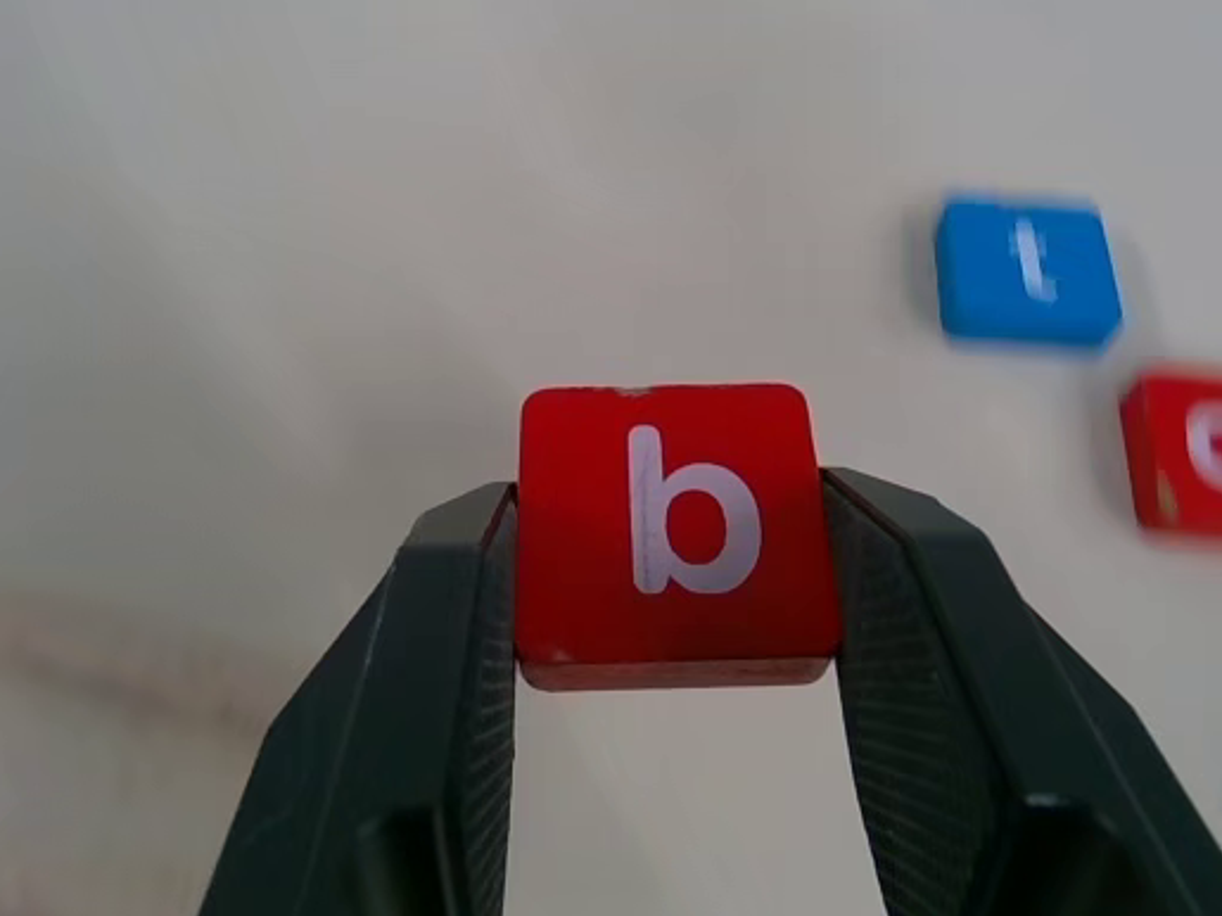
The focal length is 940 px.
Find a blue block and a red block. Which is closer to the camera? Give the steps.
Blue block: pixel (1026, 266), depth ≈ 18.4 cm
Red block: pixel (672, 537), depth ≈ 9.8 cm
Compare the depths: 9.8 < 18.4
Answer: red block
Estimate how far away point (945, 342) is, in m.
0.18
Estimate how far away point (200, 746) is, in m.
0.15
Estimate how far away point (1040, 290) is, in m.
0.18
